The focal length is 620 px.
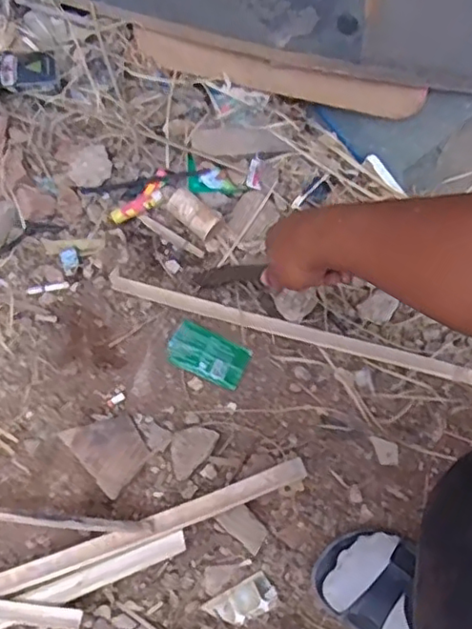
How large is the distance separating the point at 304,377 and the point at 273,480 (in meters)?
0.152

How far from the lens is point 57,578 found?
0.625m

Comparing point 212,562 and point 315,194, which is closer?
point 212,562

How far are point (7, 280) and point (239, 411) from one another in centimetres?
34.9

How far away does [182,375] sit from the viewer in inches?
29.92

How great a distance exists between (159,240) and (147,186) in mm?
79

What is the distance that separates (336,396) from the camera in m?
0.759

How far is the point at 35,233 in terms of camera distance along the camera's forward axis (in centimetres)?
84.0

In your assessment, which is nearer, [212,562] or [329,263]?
[329,263]

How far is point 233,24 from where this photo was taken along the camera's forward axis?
80.6 centimetres

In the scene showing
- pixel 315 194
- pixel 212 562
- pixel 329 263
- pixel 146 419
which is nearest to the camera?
pixel 329 263

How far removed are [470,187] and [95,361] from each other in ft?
1.749

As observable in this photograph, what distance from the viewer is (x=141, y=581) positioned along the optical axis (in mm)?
659

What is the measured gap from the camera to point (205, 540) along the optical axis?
67.7 centimetres

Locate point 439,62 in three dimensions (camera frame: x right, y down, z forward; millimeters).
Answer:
(240, -298, 712)

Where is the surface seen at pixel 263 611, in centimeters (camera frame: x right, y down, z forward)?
(2.9, 30.5, 64.3)

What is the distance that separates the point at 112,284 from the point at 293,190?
28.1 centimetres

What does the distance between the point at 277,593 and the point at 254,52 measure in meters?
0.665

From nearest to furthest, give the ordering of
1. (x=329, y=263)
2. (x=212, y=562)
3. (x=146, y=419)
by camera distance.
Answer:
(x=329, y=263) < (x=212, y=562) < (x=146, y=419)

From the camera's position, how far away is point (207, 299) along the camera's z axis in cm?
80.3

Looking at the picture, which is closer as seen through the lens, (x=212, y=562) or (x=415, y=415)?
(x=212, y=562)

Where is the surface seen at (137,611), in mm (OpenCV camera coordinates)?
(-100, 302, 641)

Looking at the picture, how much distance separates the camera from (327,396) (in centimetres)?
75.9
